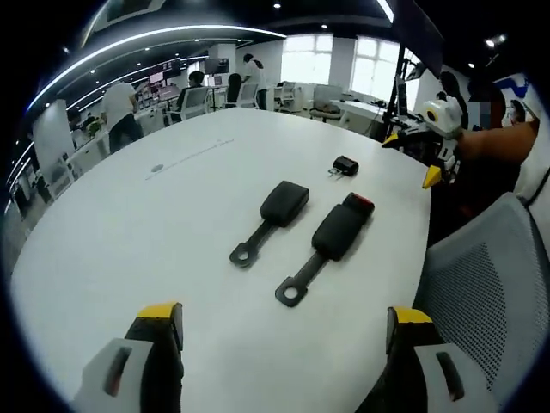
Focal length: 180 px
Between the spot at pixel (327, 158) and the spot at pixel (351, 240), the one that lies farther from the camera is the spot at pixel (327, 158).
The z-distance from the camera to the spot at pixel (308, 64) is 3255 mm.
The range from the camera to the spot at pixel (298, 255) is 228 mm.
The depth at the spot at pixel (294, 233) is 255 mm.
Looking through the camera, the spot at pixel (289, 335) is about 157 mm away.
The camera is separated from the spot at pixel (234, 249) by 225 mm.
